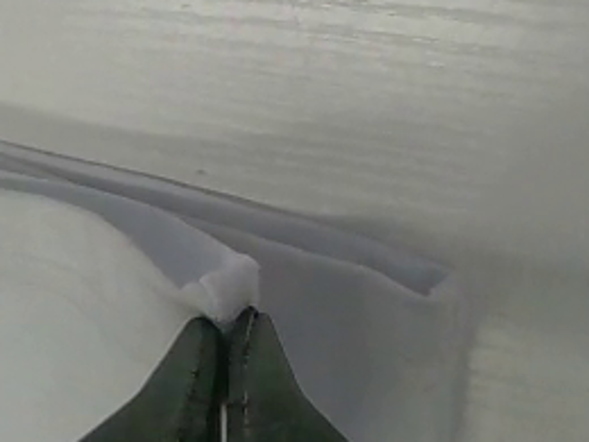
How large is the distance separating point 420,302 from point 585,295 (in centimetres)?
3.2

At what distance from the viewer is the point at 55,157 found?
8.22 inches

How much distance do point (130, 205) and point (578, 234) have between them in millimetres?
96

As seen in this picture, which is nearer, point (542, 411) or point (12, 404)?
point (542, 411)

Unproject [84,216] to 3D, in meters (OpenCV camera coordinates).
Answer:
(-0.048, -0.001, 0.204)

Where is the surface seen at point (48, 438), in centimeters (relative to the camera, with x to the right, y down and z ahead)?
(-6.3, 5.6, 22.8)

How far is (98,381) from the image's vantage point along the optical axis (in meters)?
0.215

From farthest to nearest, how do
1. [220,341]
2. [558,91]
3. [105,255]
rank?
[105,255] → [558,91] → [220,341]

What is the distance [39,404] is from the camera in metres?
0.225

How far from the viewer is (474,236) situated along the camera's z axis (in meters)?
0.178

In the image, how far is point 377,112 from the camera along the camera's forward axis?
180 mm

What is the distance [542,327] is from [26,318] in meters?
0.122

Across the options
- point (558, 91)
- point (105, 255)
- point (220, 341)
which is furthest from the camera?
point (105, 255)

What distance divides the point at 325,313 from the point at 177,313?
32 millimetres

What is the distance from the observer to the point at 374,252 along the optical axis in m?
0.184

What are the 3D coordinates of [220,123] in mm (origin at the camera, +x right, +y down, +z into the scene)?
(-16, -21, 192)

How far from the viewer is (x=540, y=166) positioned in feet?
0.559

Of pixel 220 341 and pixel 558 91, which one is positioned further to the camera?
pixel 558 91

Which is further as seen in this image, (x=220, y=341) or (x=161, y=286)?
(x=161, y=286)

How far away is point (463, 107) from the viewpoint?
17.3 cm

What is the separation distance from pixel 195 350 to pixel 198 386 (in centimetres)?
1.5

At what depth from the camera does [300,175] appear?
188 millimetres

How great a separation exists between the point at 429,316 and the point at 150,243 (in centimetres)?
6.2
